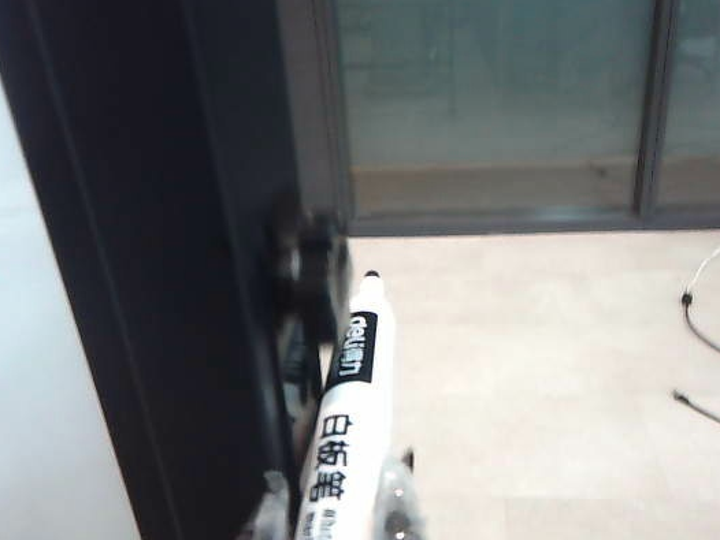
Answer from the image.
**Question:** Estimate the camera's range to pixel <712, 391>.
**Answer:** 1.377 meters.

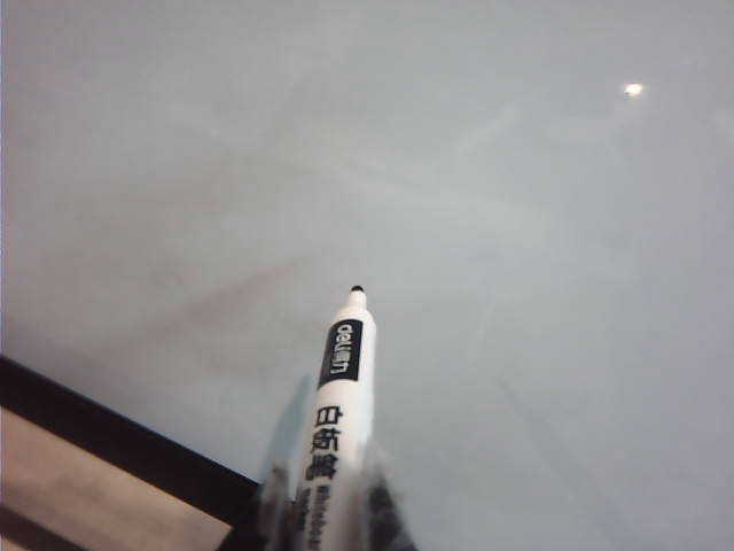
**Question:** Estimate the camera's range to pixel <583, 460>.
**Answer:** 0.282 meters.

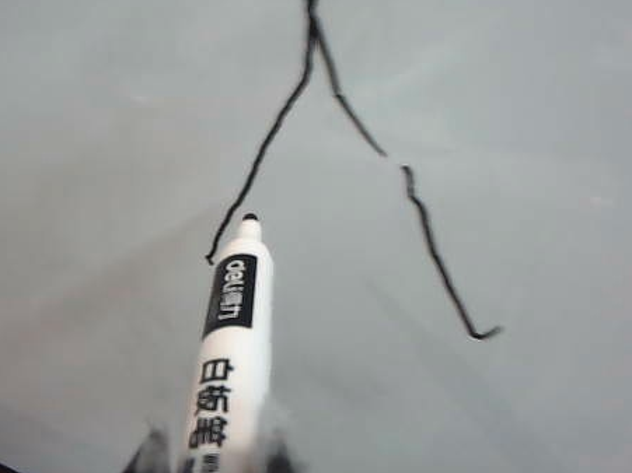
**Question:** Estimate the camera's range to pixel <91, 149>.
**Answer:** 0.243 meters.

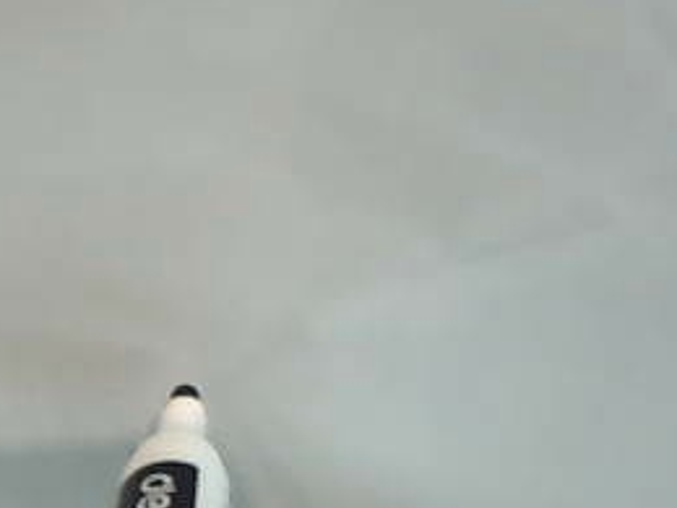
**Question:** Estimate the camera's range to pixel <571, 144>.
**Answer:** 0.384 meters.

